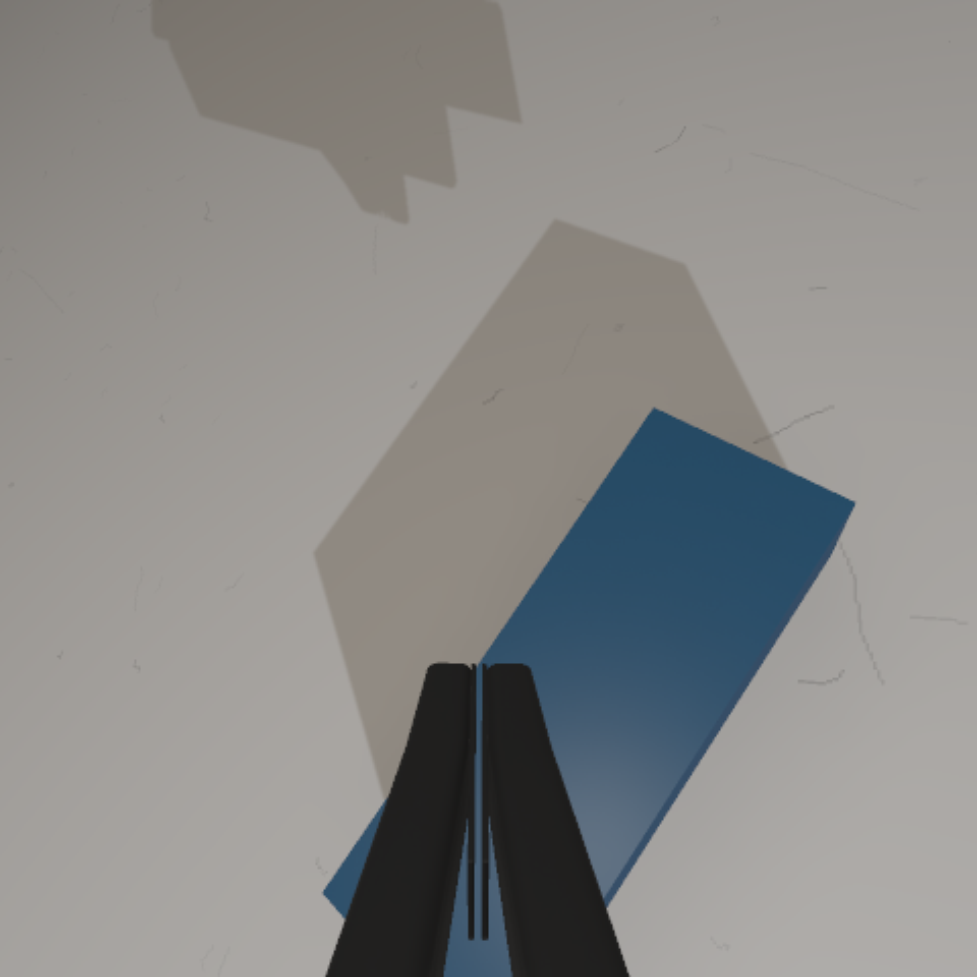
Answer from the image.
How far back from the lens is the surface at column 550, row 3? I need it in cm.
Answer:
Looks like 30.2cm.
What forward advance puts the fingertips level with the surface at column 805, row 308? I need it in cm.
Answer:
13.2cm from the fingertips.
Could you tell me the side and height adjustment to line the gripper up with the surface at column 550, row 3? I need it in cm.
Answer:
Approximately 2.9cm right and 13.3cm up.
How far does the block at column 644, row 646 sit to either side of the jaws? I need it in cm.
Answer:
That's 3.7cm right.
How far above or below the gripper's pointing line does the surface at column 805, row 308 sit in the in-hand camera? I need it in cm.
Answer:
Estimate: 3.5cm up.
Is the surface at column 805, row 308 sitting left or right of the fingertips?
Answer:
Hmm, right.
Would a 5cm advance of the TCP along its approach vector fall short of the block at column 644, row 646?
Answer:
no
